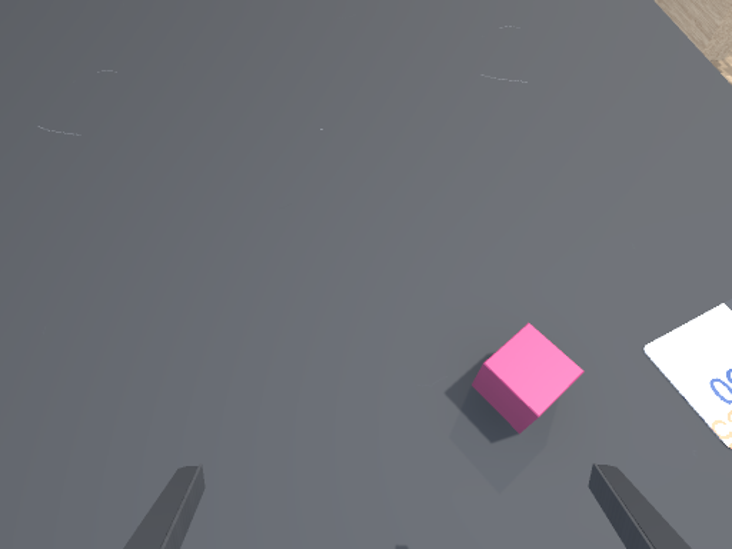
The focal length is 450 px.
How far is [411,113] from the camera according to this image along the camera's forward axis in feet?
1.05

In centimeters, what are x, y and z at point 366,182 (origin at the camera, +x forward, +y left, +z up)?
(28.7, 0.0, 5.8)

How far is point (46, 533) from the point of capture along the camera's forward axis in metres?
0.19

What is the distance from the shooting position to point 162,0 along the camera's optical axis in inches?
16.06

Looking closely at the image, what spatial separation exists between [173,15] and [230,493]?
392 millimetres

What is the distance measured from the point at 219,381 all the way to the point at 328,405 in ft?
0.18

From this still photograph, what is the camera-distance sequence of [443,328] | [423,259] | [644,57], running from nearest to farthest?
[443,328] → [423,259] → [644,57]

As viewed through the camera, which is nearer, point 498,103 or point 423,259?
point 423,259

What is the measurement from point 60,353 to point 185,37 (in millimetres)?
277

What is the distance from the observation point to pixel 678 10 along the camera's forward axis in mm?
1815

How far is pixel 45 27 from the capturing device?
38.9 centimetres

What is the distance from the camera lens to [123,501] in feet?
0.64

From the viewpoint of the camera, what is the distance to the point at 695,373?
21.7 centimetres

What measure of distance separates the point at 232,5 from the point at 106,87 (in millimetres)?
137

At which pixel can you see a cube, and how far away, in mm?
(525, 378), 188 mm

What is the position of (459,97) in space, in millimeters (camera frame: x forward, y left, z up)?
(328, -68, 127)

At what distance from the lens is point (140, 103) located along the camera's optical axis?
1.092 feet
